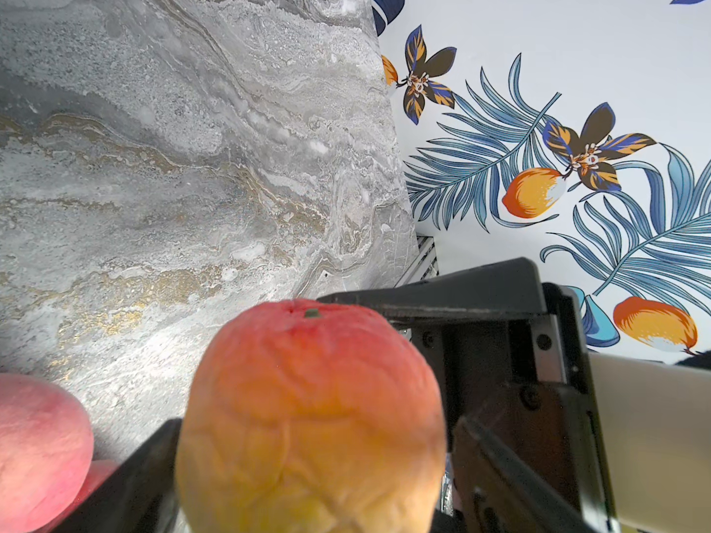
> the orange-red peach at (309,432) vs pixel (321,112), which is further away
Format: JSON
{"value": "pixel (321,112)"}
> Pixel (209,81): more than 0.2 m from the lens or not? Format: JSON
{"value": true}
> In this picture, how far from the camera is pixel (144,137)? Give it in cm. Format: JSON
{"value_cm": 22.5}
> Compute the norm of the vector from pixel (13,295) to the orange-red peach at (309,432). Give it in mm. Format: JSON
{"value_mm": 216}
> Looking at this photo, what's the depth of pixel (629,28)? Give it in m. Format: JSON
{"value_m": 0.412}
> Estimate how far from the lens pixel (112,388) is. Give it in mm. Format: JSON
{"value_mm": 218}
